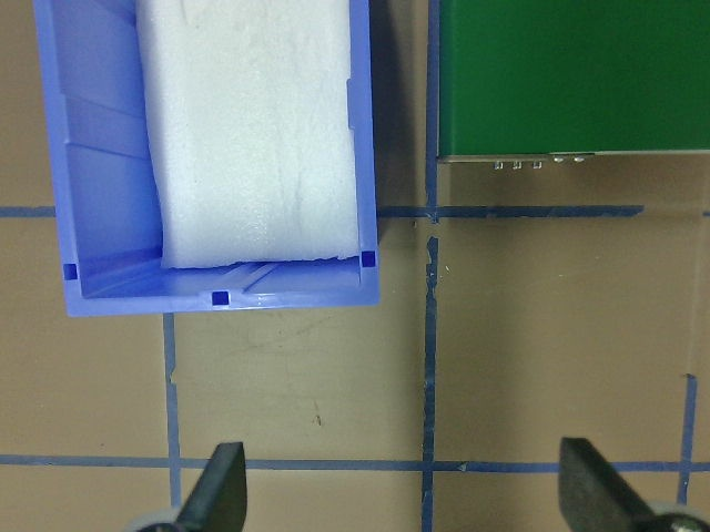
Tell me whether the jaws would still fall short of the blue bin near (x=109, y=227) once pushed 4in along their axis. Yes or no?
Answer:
Yes
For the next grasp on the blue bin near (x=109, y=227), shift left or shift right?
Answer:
Left
